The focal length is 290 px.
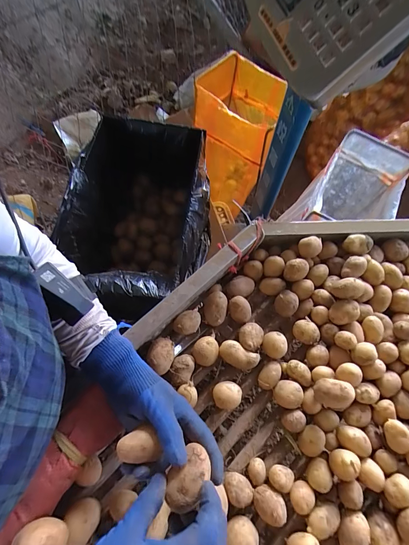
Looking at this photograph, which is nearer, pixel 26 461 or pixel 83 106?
pixel 26 461

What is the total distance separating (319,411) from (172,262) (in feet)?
1.608

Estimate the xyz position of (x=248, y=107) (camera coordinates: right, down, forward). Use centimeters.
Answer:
(17.0, -63.3, 109.7)

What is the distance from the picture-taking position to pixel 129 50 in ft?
6.071

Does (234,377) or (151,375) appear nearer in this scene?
(151,375)

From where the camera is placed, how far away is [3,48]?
1.508 metres

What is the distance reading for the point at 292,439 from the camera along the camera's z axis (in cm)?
39.7

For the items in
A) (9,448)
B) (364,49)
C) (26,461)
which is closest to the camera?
(9,448)

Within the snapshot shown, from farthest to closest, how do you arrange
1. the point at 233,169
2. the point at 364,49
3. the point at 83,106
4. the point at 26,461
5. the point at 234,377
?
1. the point at 83,106
2. the point at 233,169
3. the point at 234,377
4. the point at 364,49
5. the point at 26,461

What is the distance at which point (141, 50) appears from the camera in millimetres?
1782

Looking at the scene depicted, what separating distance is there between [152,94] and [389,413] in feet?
7.054

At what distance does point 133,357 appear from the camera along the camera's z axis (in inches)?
13.81

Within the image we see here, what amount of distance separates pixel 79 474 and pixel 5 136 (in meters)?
1.845

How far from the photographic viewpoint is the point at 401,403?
411 millimetres

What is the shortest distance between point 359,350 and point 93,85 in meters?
1.983

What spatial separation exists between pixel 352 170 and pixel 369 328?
0.601m

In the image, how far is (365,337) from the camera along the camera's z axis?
446 mm

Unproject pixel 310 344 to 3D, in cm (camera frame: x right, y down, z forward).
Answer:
(16.5, 11.2, 44.4)

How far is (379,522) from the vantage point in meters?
0.358

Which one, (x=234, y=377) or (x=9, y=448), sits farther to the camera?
(x=234, y=377)

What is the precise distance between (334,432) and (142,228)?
2.035ft

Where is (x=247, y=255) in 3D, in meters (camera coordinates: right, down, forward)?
(0.074, -0.029, 0.488)

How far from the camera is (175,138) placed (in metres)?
0.692
